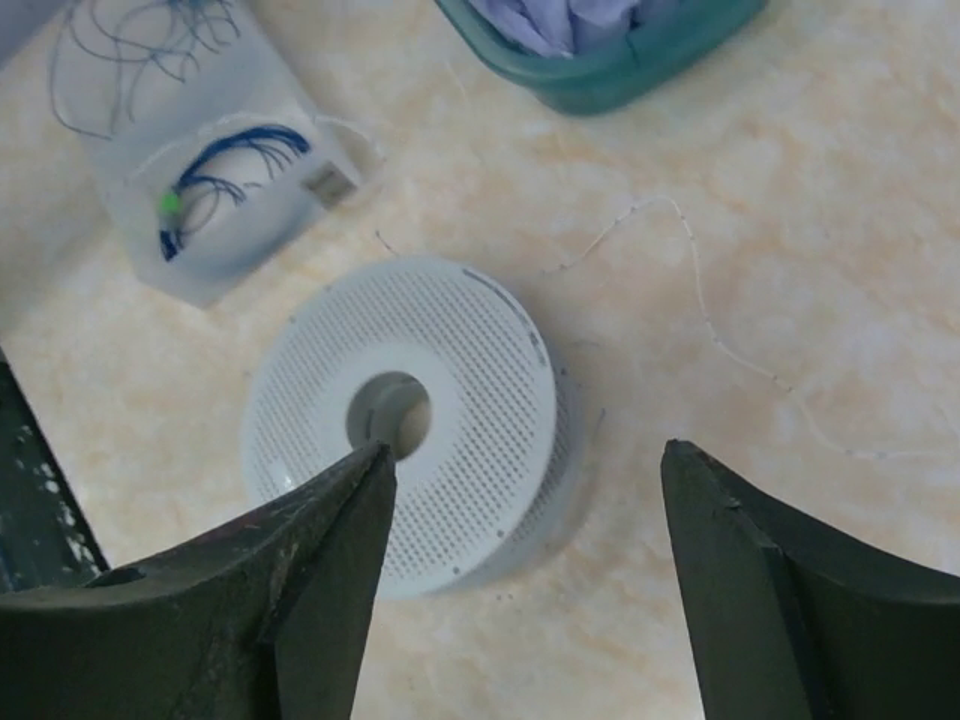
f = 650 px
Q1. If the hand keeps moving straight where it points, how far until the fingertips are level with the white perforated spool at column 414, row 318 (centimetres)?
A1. ~18.8 centimetres.

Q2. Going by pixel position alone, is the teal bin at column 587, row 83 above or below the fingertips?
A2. Above.

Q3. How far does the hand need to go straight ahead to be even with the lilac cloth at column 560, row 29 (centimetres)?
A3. ~37.8 centimetres.

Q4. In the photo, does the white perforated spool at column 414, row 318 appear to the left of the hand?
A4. Yes.

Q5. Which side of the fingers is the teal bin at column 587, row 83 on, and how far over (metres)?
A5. Right: 0.027 metres.

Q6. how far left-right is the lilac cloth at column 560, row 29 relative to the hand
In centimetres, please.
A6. Right: 1.2 centimetres.

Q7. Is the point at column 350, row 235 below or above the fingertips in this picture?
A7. Above.

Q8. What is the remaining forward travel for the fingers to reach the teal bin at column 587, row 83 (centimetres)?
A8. ~29.9 centimetres.

